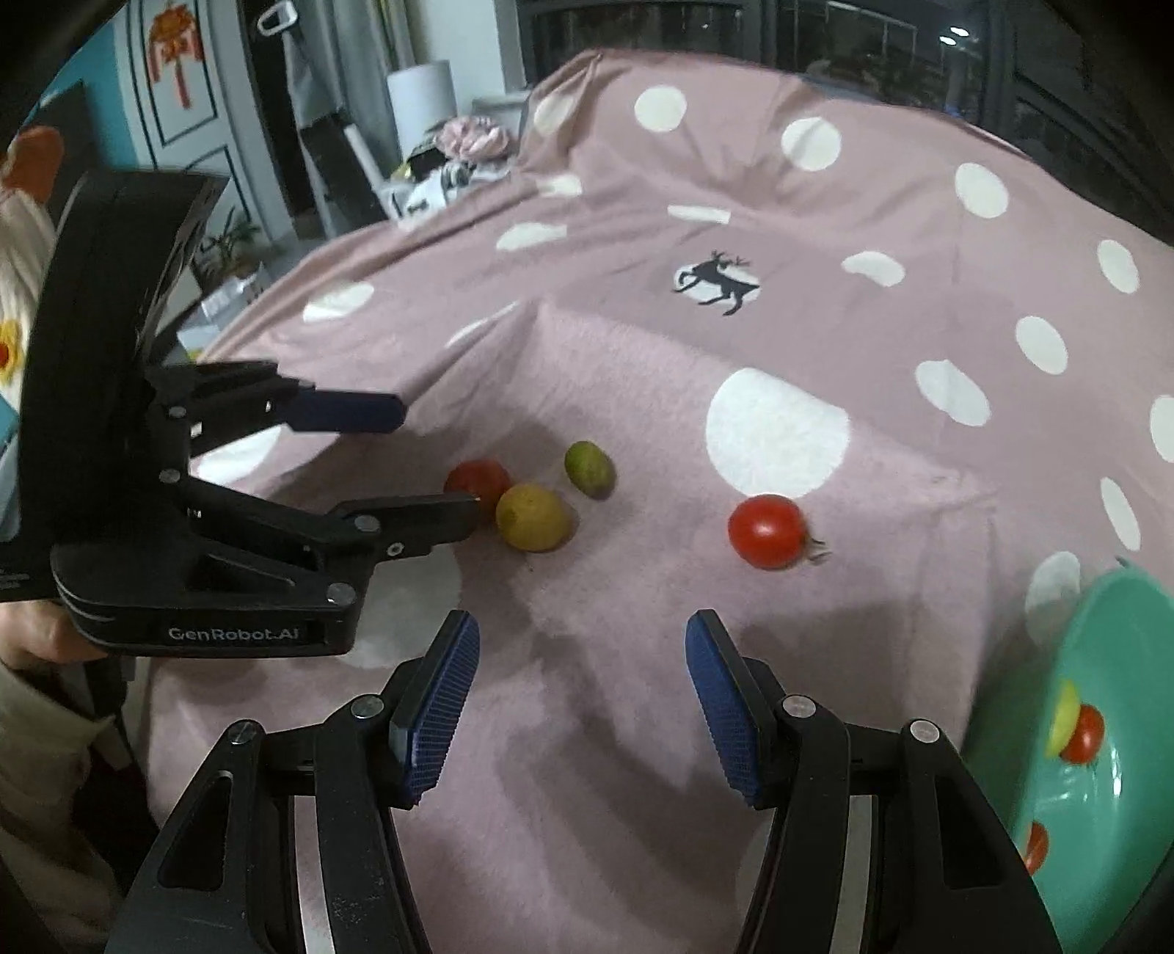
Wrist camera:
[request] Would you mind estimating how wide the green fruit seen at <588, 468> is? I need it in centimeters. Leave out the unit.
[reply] 2.7
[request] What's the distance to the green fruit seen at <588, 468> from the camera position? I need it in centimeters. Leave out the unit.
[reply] 19.5
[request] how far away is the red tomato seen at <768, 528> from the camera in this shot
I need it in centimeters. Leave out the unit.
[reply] 16.2
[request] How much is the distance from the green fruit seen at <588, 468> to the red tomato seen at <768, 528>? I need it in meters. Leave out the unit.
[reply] 0.080
